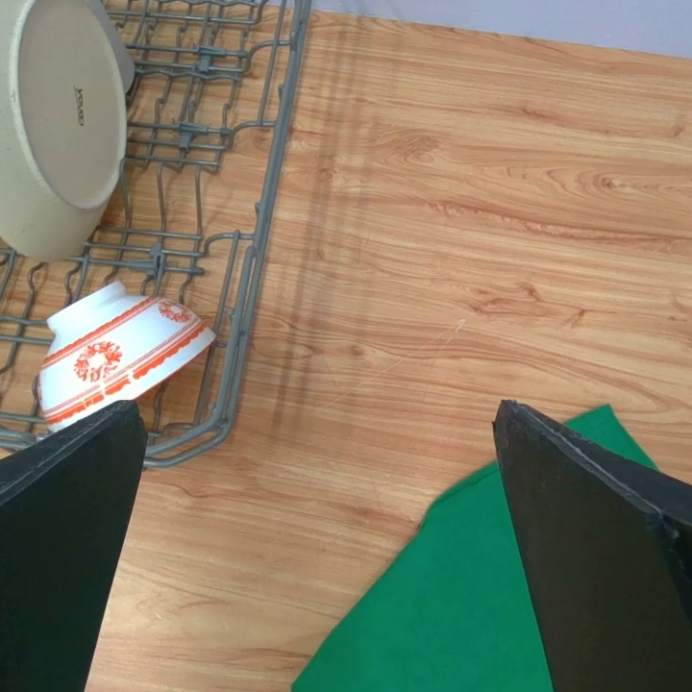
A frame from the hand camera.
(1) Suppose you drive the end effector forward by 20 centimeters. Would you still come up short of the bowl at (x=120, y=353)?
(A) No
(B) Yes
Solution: A
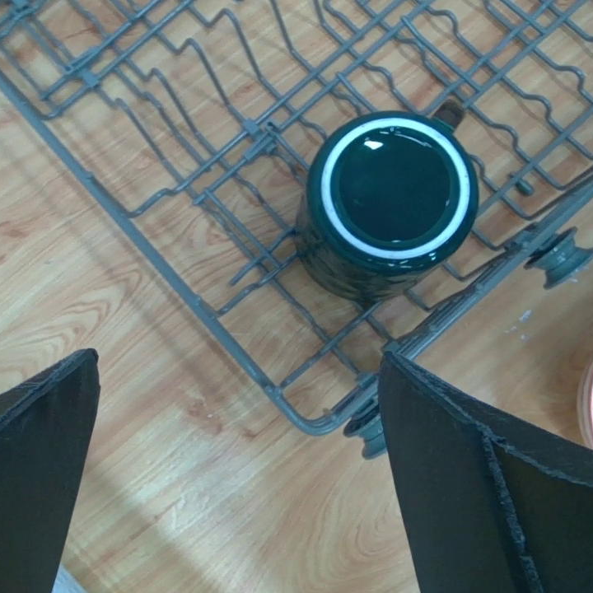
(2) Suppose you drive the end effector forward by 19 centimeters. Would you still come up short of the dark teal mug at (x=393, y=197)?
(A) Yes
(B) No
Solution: B
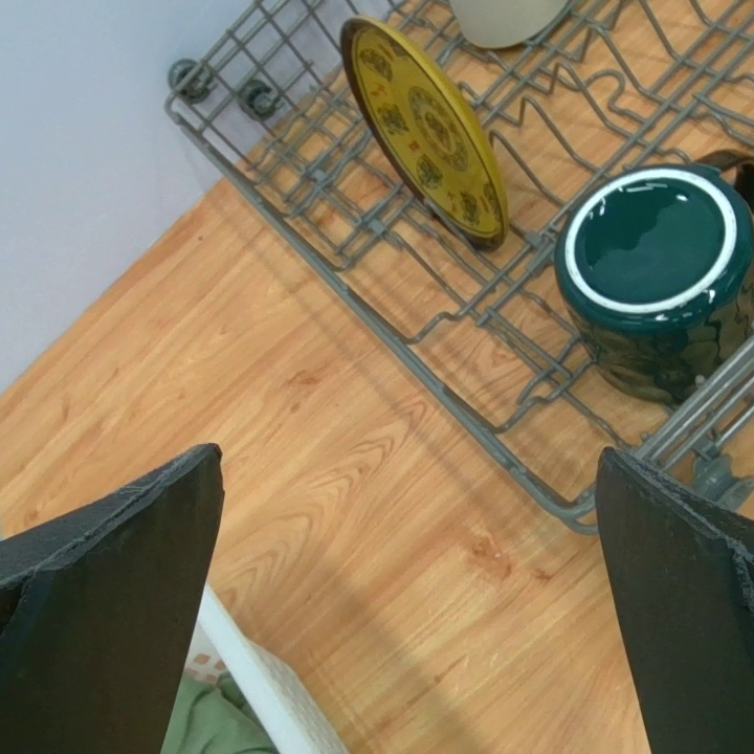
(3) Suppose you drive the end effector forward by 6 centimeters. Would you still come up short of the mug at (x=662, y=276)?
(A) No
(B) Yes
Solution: B
